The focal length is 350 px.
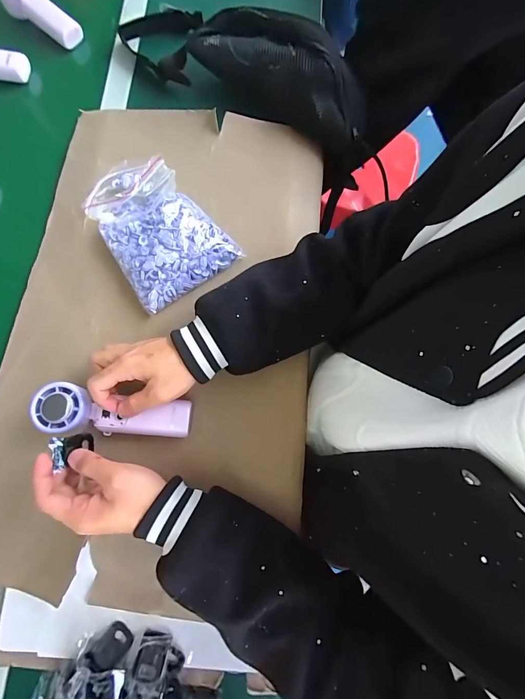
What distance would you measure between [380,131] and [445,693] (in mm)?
651

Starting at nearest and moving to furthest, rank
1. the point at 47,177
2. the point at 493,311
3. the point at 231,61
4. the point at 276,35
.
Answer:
1. the point at 493,311
2. the point at 276,35
3. the point at 231,61
4. the point at 47,177

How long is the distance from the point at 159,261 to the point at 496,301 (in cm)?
34.7

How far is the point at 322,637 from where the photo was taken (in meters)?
0.303

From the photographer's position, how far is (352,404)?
318 millimetres

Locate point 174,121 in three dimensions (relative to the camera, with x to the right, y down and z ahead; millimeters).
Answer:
(-129, -330, 504)

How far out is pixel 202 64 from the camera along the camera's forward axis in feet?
1.713

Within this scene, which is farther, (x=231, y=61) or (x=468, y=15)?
(x=231, y=61)

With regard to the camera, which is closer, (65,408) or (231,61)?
(65,408)

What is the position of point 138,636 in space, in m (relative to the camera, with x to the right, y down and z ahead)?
(-0.128, 0.295, 0.347)

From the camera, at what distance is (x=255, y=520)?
1.151ft

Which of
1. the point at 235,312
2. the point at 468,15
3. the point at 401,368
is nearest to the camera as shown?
the point at 401,368

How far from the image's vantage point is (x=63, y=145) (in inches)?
27.52

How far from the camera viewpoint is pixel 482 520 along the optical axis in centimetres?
19.2

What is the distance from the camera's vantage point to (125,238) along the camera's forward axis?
0.439 metres

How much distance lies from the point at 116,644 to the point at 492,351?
0.436 metres

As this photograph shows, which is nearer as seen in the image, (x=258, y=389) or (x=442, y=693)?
(x=442, y=693)

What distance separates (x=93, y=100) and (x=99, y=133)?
0.801ft

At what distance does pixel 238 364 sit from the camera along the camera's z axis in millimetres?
388

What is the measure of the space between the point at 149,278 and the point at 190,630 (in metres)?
0.392

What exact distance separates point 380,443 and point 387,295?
0.120 m

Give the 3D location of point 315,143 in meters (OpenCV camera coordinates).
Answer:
(0.077, -0.308, 0.525)

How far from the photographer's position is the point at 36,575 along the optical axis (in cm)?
35.4
